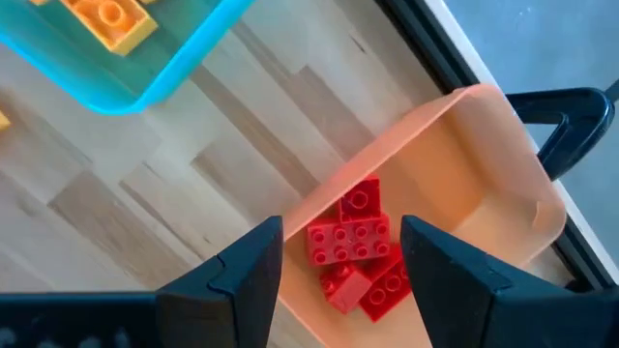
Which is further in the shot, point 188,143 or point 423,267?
point 188,143

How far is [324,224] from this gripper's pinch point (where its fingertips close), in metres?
0.12

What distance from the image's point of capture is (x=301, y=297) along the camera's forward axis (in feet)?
0.84

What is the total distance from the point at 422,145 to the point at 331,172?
0.260ft

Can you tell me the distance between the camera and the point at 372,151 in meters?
0.23

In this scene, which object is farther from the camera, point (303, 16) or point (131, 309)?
point (303, 16)

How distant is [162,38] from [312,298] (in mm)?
230

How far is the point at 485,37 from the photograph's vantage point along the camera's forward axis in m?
1.18

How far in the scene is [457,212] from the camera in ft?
0.91

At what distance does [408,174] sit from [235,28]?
6.88 inches

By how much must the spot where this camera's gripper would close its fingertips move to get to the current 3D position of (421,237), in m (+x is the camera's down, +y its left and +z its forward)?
(-0.001, -0.019, -0.020)

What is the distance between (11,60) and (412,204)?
304 mm

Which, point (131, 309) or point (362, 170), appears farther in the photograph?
point (362, 170)

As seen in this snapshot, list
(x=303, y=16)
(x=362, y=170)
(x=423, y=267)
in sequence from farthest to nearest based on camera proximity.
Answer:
1. (x=303, y=16)
2. (x=362, y=170)
3. (x=423, y=267)

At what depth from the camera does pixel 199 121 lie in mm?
229

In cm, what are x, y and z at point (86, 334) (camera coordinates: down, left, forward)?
(1.9, 2.7, 3.6)

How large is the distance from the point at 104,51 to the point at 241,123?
101mm

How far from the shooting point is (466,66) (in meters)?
0.24

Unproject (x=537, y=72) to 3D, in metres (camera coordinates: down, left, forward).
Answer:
(-0.411, -0.888, 1.248)

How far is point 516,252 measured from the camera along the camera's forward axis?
0.743 feet

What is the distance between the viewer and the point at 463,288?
2.71 inches

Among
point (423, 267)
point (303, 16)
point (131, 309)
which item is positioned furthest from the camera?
point (303, 16)

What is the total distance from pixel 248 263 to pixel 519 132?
0.21m

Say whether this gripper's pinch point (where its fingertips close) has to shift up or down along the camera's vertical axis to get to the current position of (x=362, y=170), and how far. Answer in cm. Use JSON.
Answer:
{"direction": "up", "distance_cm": 2.2}

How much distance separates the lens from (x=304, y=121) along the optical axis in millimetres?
242

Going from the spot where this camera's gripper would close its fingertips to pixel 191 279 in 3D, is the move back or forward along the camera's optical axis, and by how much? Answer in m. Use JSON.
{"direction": "back", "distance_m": 0.046}

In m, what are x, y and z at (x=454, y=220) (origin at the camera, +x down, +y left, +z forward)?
(0.040, -0.123, 0.278)
